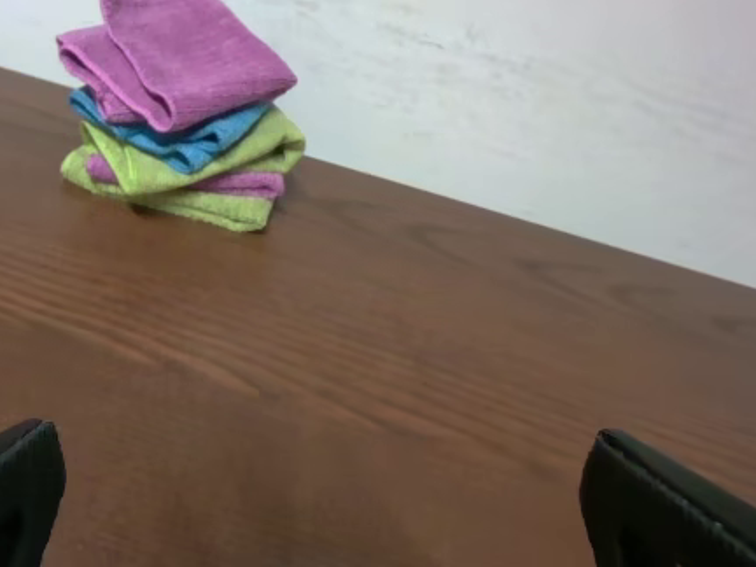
How far in the gripper's pointing direction does the blue cloth at pixel (188, 147) lie beyond the fingertips?

About 337 mm

How far in the gripper's pointing direction does the yellow-green cloth at pixel (149, 184) lie beyond the fingertips?

About 325 mm

How much left-right adjustment before the fingers are lined up with the yellow-green cloth at pixel (149, 184)?

Left 125 mm

